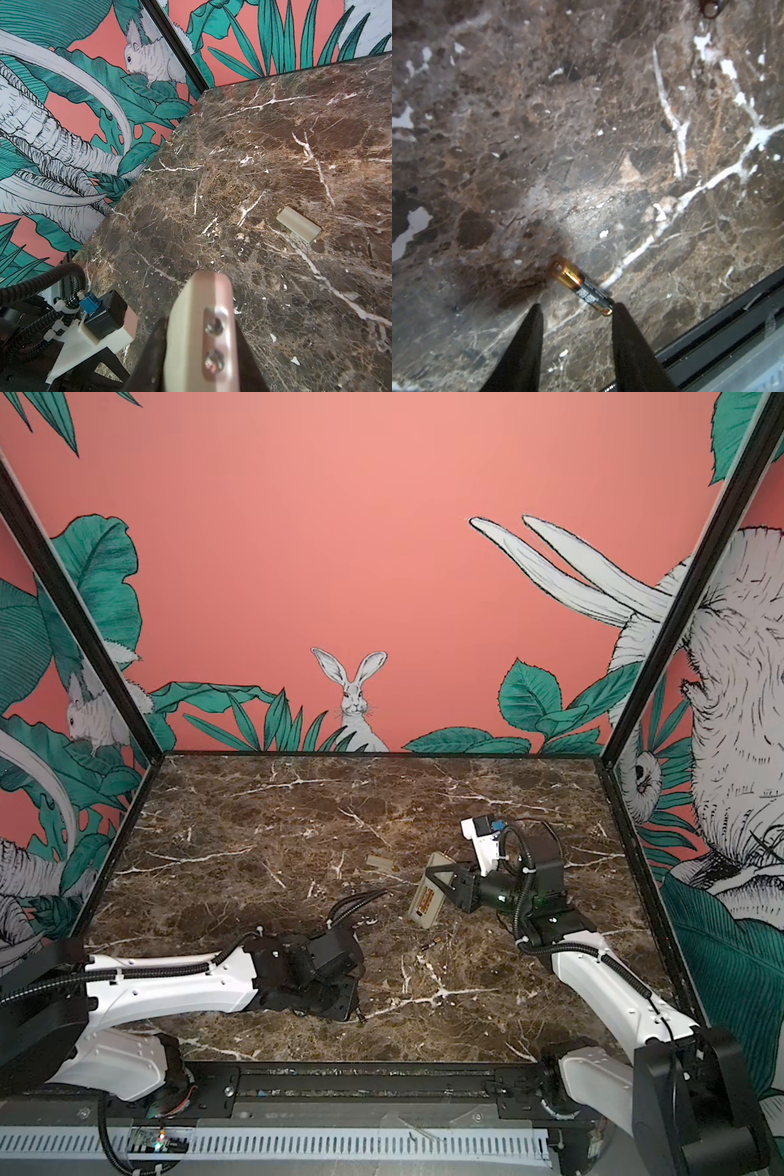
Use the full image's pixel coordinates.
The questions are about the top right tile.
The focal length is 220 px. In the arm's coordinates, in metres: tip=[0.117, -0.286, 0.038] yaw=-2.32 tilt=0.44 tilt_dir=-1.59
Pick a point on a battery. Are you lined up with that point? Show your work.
Battery: at (580, 286)
Going straight down, the gripper lands at: (559, 285)
Error right in the picture ≈ 0.011 m
Error up in the picture ≈ 0.000 m
Picture right, in the arm's axes = (cos(yaw), sin(yaw)) = (cos(-2.32), sin(-2.32)) = (-0.681, -0.732)
Picture up, in the arm's axes = (-sin(yaw), cos(yaw)) = (0.732, -0.681)
Move = error right * picture right + error up * picture up = 0.011 * (-0.681, -0.732) + 0.000 * (0.732, -0.681) = (-0.007, -0.008) m
Goal = tip + move = (0.117, -0.286) + (-0.007, -0.008) = (0.110, -0.294) m
Length of the move = sqrt((-0.007)^2 + (-0.008)^2) = 0.011 m
Lined up (within 0.02 m)? 0.011 < 0.02, so yes
